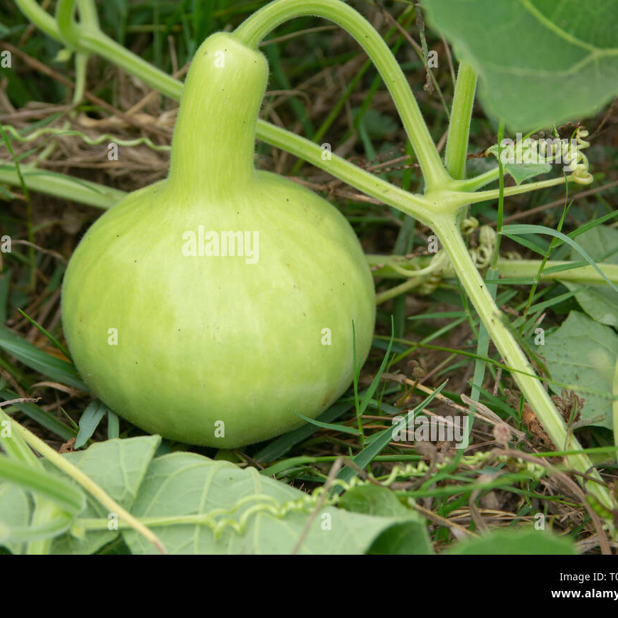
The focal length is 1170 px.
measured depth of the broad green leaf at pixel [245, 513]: 50 centimetres
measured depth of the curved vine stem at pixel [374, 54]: 59 centimetres
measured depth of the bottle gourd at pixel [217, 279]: 55 centimetres
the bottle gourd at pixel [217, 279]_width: 15 centimetres
